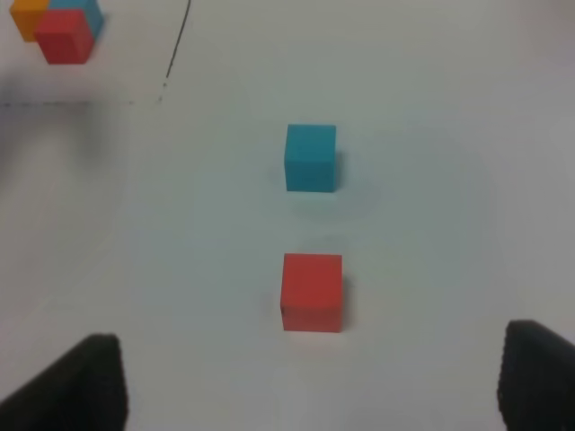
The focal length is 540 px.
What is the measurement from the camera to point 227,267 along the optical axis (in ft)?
1.357

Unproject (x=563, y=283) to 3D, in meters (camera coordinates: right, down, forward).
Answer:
(0.201, 0.046, 0.395)

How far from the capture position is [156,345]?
0.375 m

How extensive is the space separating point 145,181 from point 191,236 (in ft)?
0.251

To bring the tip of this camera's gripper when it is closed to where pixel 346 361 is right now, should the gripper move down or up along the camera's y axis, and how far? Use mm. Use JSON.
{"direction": "down", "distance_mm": 65}

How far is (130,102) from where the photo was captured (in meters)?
0.538

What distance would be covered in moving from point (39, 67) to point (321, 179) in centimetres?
34.4

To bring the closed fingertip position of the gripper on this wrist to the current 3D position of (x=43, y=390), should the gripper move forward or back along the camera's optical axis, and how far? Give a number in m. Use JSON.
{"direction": "back", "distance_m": 0.027}

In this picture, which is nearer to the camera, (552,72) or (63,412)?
(63,412)

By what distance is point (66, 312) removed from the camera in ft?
1.292

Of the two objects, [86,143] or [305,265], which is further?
[86,143]

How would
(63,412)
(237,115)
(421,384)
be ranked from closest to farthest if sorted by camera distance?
1. (63,412)
2. (421,384)
3. (237,115)

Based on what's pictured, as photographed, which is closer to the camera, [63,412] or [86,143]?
[63,412]

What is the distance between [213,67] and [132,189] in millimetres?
176

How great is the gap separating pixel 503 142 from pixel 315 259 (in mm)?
230

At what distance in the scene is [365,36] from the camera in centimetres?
59.5

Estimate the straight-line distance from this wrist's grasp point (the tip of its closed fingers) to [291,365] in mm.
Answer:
253

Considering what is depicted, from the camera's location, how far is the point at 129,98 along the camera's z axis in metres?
0.542

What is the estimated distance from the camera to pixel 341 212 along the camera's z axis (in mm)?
443

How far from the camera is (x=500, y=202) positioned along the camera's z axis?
1.457 feet

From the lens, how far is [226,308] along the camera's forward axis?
392 millimetres

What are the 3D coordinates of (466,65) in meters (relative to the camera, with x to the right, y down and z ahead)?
(0.185, -0.156, 0.556)

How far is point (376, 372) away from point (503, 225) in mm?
163

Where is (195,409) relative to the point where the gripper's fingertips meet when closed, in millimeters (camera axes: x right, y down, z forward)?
(-62, 91, 227)

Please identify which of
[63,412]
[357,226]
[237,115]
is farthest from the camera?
[237,115]

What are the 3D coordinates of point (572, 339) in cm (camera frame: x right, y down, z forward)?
(19.3, 8.1, 36.7)

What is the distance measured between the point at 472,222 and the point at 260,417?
22.3 centimetres
